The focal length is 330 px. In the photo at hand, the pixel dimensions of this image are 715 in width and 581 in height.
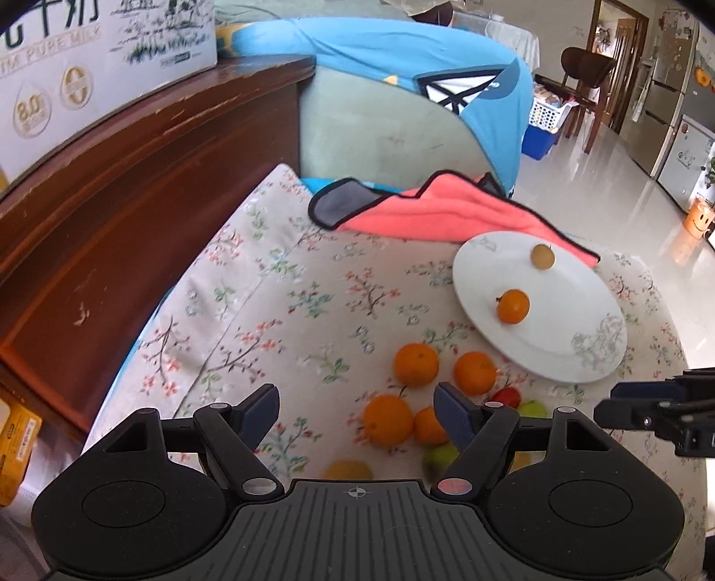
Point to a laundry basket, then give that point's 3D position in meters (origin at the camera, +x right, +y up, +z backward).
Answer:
(548,116), at (0.961, 0.975, -1.282)

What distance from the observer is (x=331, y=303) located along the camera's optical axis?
0.949 feet

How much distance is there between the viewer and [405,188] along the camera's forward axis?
45.9 cm

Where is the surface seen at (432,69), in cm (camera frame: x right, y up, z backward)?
(9.1, 29.5, -32.6)

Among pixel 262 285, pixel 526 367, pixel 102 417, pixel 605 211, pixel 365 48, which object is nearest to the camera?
pixel 102 417

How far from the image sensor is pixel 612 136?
264.1cm

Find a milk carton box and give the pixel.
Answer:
[90, 54]

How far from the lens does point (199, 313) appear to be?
0.251 m

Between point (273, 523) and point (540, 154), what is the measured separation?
1.947 m

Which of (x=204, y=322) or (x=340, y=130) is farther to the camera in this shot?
(x=340, y=130)

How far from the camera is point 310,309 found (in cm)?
28.3

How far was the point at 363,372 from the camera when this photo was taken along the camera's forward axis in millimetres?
246

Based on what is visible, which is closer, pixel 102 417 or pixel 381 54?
pixel 102 417

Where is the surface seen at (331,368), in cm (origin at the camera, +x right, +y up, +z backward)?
(-2.0, -4.4, -24.7)

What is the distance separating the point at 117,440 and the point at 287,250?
28.7 centimetres

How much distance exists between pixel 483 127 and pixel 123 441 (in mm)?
455

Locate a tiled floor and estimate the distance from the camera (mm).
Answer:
[626, 192], 1490 mm

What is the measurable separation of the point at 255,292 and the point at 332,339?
0.297ft

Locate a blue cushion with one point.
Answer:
(402, 58)

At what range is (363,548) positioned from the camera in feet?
0.146

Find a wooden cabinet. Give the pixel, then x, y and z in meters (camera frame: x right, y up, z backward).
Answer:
[134,179], at (-0.156, 0.090, -0.181)

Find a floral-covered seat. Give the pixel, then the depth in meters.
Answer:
(277, 286), 0.304 meters

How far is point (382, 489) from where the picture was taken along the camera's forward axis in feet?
0.197
